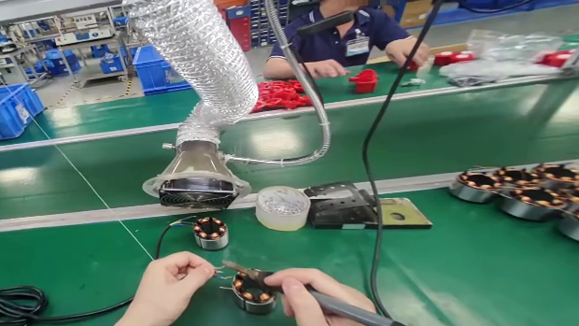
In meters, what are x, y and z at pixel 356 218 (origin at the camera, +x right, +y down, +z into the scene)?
(0.096, 0.119, 0.583)

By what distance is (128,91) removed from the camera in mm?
3073

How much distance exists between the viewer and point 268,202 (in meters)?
0.577

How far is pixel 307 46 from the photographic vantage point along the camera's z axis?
52.80 inches

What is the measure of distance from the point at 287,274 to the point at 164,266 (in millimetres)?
144

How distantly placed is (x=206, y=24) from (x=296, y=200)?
403 mm

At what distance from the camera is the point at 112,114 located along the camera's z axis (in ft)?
3.197

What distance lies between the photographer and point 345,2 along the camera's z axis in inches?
50.66

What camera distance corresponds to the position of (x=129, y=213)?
0.535 meters

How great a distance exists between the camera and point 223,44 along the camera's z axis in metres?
0.315

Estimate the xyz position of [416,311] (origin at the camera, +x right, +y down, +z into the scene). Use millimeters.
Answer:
(129, 226, 449)

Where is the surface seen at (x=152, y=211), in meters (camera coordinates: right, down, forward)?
(-0.261, 0.135, 0.549)

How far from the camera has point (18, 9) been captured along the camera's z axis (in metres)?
0.231

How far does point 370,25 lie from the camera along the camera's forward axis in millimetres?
1408
